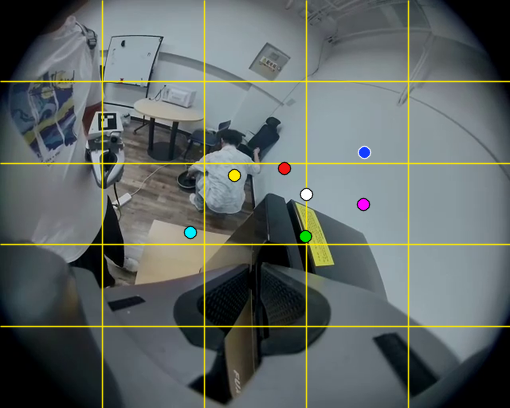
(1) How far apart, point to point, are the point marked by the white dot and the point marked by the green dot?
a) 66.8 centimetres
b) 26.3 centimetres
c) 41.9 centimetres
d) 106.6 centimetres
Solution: d
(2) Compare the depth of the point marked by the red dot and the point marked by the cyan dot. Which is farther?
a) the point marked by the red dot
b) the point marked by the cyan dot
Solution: a
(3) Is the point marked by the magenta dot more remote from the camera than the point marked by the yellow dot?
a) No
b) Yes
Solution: a
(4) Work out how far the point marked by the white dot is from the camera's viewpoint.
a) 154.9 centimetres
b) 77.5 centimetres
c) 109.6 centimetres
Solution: c
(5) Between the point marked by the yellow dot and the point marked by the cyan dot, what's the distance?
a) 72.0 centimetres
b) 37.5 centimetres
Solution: a
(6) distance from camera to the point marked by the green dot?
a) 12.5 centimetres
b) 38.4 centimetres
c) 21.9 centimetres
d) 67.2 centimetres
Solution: a
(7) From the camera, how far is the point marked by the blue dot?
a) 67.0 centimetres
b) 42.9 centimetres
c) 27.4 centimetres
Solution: a
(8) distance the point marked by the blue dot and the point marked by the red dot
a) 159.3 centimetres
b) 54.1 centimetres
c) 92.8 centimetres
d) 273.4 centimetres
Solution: c
